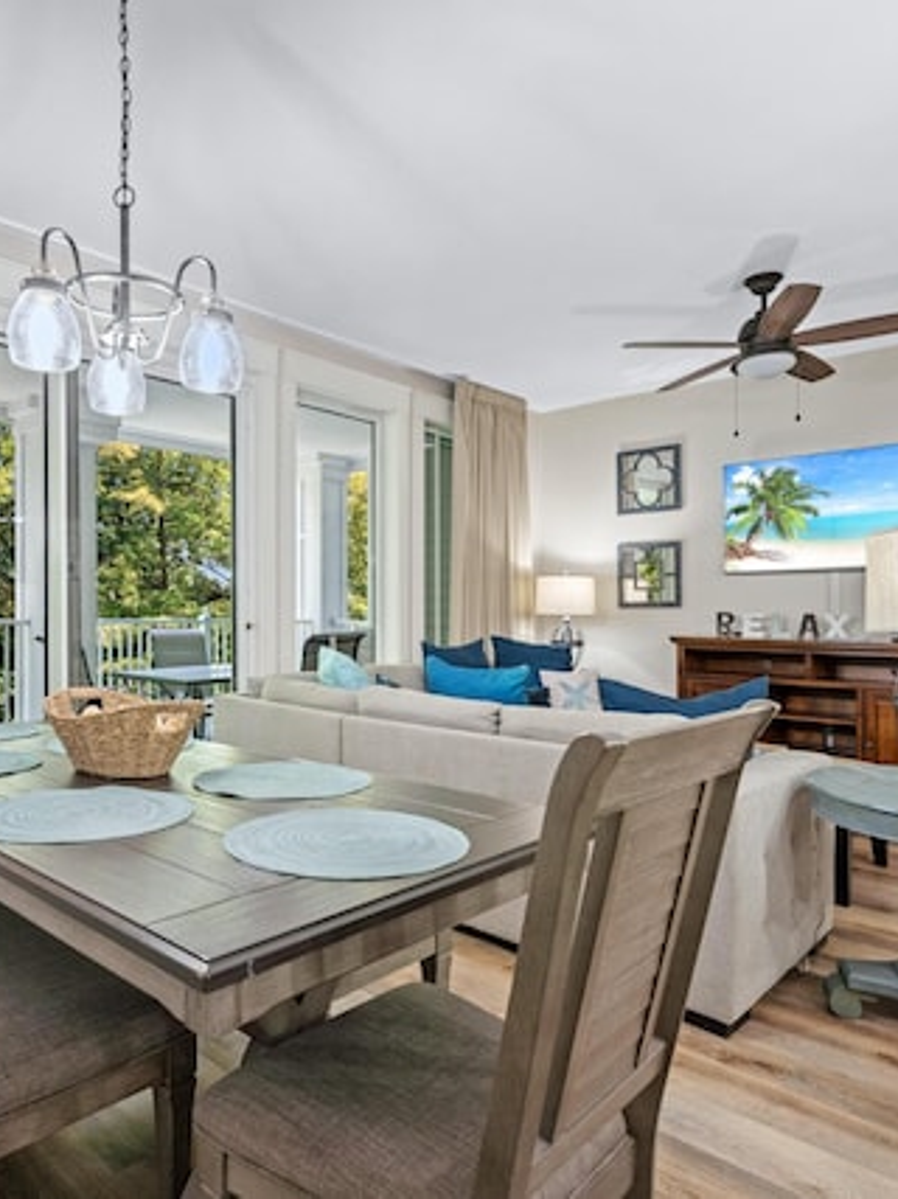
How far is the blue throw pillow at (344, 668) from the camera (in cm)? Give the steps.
Edges: (317, 658), (372, 682)
Physical span ≈ 24.0 cm
Apparent span = √((372 − 317)² + (682 − 658)²) = 60 px
Focal length ≈ 830 px
Depth = focal length × physical span ÷ apparent span = 830 × 24.0 ÷ 60 = 332.0 cm
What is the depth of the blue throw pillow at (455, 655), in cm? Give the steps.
Edges: (422, 655), (487, 653)
Physical span ≈ 34.6 cm
Apparent span = √((487 − 422)² + (655 − 653)²) = 65 px
Depth = focal length × physical span ÷ apparent span = 830 × 34.6 ÷ 65 = 441.8 cm
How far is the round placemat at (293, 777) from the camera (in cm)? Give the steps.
Edges: (193, 779), (371, 779)
Physical span ≈ 36.6 cm
Apparent span = 371 − 193 = 178 px
Depth = focal length × physical span ÷ apparent span = 830 × 36.6 ÷ 178 = 170.7 cm
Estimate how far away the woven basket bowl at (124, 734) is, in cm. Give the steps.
Edges: (46, 700), (201, 719)
Physical span ≈ 32.7 cm
Apparent span = √((201 − 46)² + (719 − 700)²) = 156 px
Depth = focal length × physical span ÷ apparent span = 830 × 32.7 ÷ 156 = 174.0 cm
